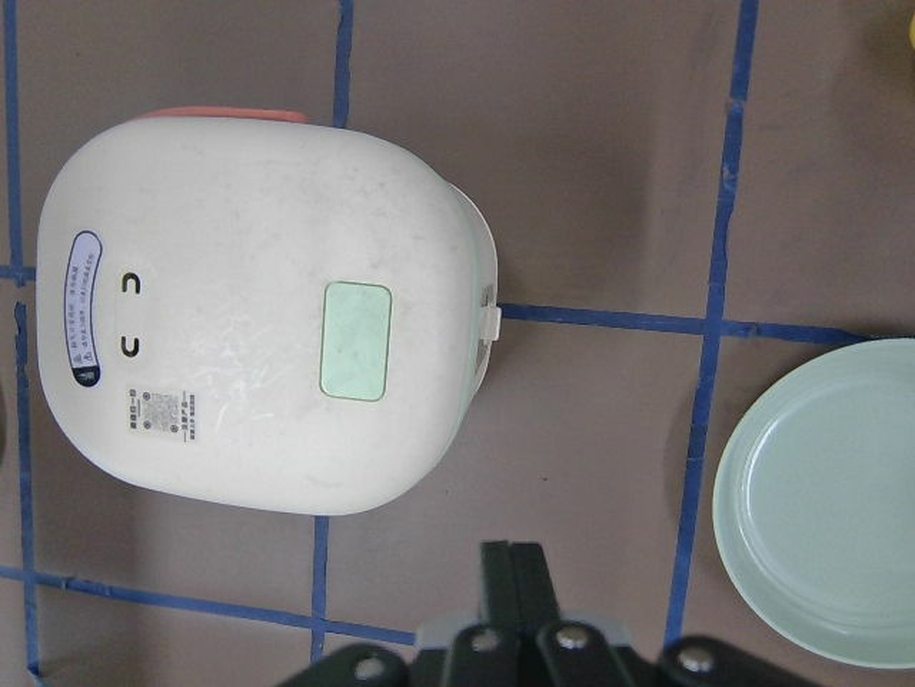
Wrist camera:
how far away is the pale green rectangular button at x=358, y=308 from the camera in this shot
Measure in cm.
25.0 cm
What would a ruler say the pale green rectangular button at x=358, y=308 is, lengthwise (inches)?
1.7 in
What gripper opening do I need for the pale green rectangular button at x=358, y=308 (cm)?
2.5 cm
